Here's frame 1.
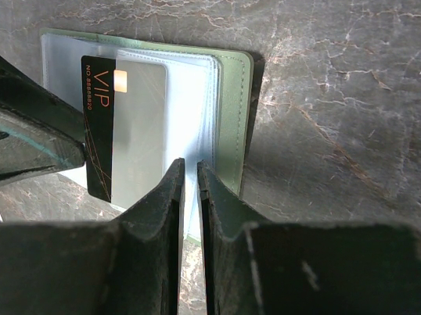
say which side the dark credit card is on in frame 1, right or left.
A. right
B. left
B
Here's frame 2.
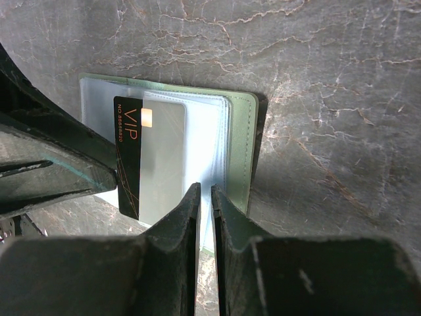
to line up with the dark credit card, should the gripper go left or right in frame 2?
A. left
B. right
A
